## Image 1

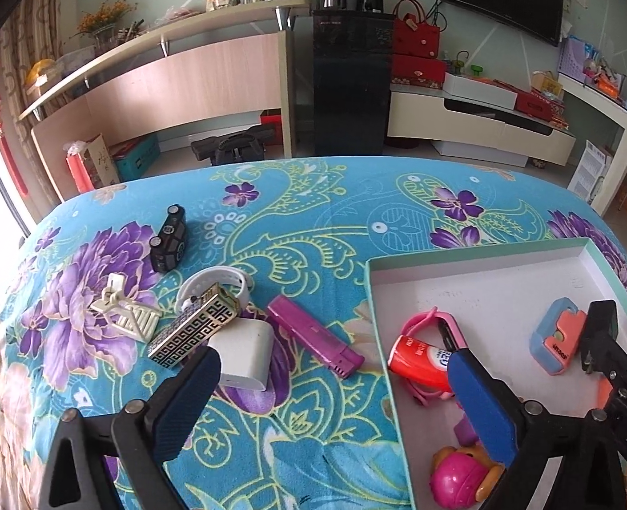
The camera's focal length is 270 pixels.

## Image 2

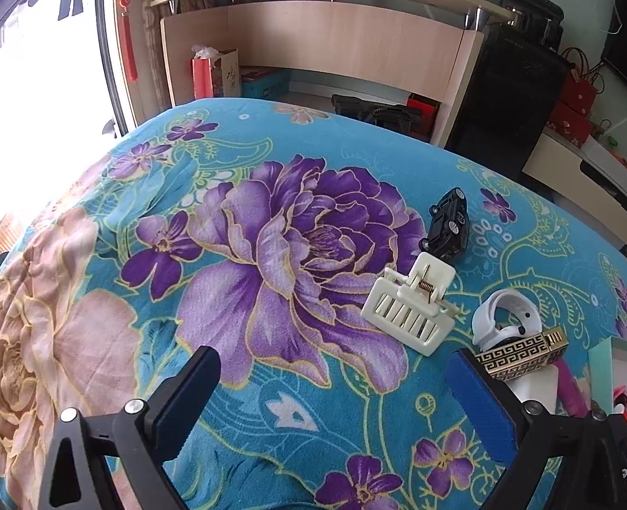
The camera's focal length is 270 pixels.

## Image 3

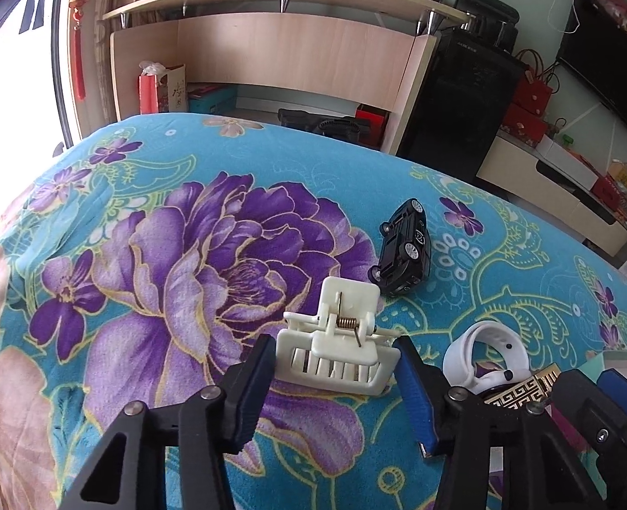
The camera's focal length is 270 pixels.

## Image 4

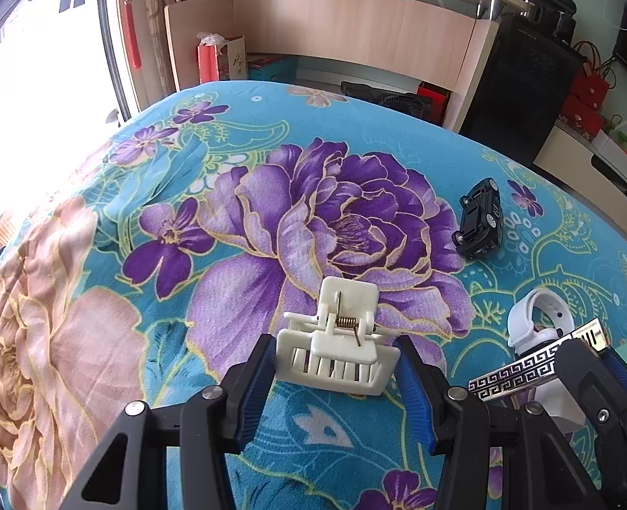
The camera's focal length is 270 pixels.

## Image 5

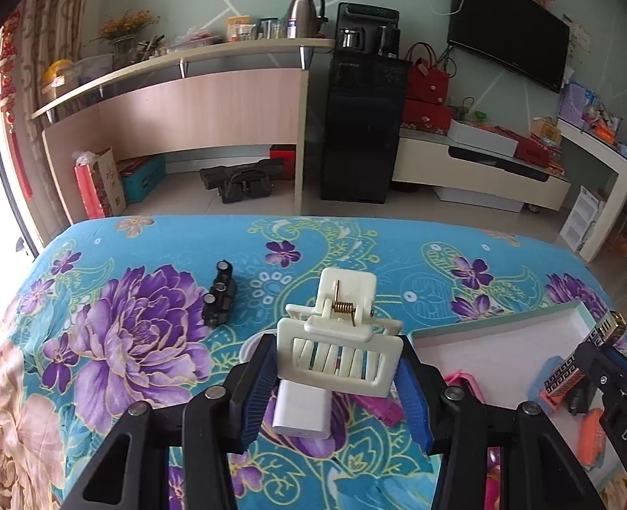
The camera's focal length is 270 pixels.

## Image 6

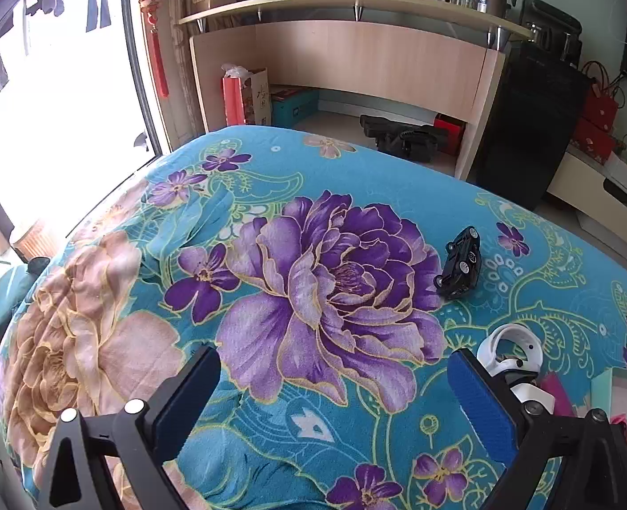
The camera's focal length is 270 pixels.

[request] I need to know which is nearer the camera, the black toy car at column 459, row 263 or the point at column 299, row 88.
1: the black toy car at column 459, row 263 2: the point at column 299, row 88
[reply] 1
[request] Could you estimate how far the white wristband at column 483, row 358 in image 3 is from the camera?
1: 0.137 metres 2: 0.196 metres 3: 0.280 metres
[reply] 1
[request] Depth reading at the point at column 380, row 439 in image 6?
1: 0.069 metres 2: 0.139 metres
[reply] 2
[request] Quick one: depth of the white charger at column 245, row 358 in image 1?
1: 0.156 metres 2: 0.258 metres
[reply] 1
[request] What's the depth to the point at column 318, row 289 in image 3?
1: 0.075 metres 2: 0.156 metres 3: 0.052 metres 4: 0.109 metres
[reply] 2
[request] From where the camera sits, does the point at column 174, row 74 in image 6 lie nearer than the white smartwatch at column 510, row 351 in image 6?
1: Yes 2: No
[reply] 2
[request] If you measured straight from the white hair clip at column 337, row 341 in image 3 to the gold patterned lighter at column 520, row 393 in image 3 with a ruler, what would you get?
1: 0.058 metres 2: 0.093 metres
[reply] 2
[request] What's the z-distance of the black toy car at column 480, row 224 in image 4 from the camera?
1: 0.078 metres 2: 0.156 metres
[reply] 2
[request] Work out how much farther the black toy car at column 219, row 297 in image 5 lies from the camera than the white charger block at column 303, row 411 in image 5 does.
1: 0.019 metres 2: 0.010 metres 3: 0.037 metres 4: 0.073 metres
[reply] 4
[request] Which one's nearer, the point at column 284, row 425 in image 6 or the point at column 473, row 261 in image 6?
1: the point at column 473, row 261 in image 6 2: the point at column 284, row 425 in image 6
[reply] 2
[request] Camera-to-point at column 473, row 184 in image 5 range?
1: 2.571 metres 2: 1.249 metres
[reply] 2
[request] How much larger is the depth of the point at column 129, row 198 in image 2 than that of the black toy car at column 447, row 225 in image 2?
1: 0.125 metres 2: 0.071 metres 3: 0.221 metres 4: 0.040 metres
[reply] 4
